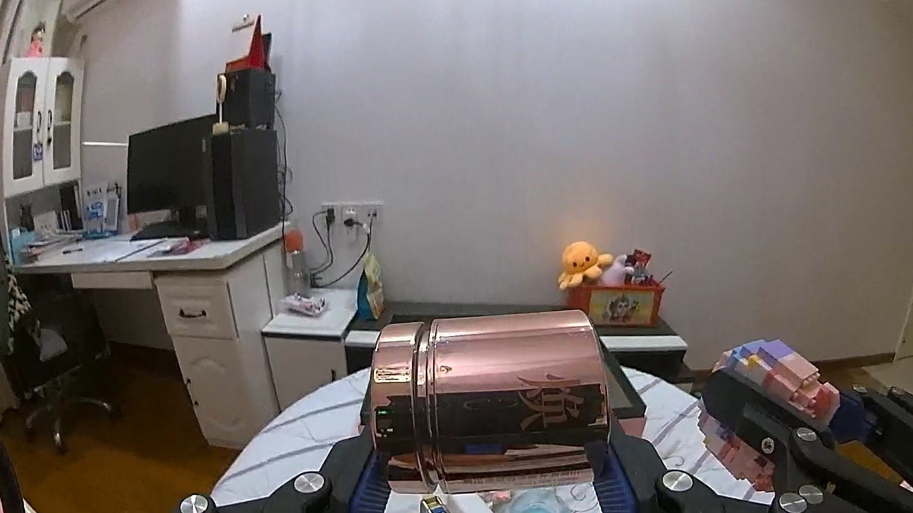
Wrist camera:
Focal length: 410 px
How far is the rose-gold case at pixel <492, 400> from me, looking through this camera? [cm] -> 8.7
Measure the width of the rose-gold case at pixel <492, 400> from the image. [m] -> 0.053
